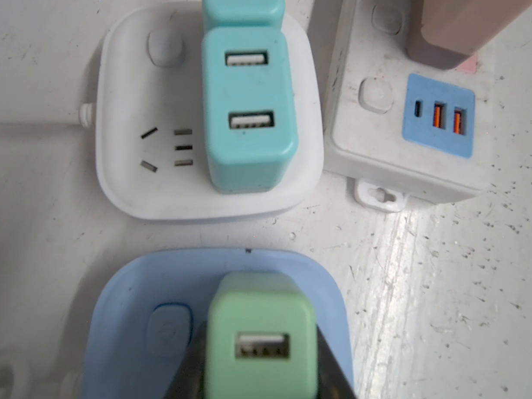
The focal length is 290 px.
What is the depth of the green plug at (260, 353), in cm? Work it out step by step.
True span: about 2.6 cm
Opposite edges: (207, 353), (316, 353)
Apparent span = 316 - 207 = 109 px
Distance = focal length * true span / apparent span = 290 * 2.6 / 109 = 6.9 cm
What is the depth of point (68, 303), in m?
0.133
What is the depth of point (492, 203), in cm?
16.2
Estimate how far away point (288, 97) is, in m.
0.084
